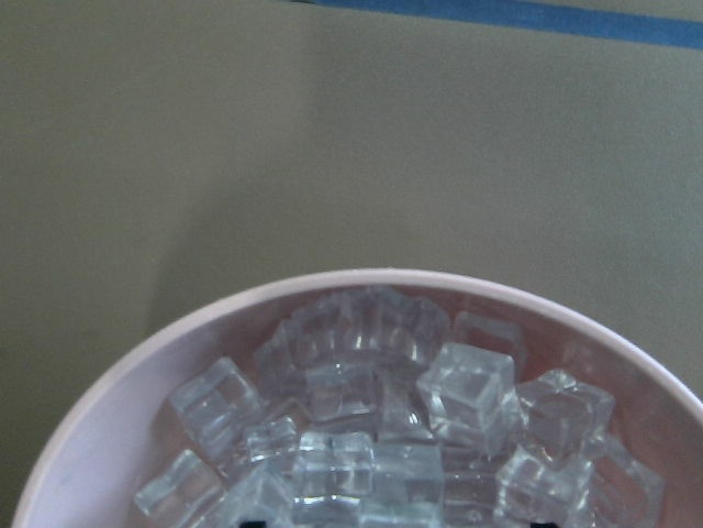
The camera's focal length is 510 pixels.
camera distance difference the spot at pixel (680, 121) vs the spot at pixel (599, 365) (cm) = 5.8
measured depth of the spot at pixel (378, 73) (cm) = 20.7
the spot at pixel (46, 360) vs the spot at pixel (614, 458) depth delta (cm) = 6.8
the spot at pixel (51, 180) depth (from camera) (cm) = 22.2
